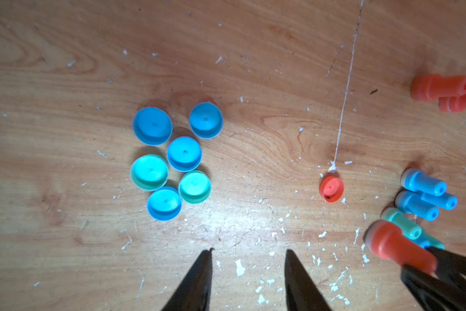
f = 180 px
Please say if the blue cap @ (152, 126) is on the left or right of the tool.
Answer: left
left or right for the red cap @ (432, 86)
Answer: right
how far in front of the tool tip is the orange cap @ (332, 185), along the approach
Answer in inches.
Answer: 4.0 in
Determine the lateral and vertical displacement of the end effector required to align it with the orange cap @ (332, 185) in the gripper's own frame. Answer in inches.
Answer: right: 3.7 in, then down: 1.1 in
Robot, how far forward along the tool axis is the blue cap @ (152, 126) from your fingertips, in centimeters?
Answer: 6.8 cm
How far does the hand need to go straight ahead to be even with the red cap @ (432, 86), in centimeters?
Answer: 13.2 cm
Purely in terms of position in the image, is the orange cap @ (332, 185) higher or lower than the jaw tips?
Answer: higher
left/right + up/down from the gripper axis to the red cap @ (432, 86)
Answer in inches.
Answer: right: 7.5 in, then up: 2.5 in
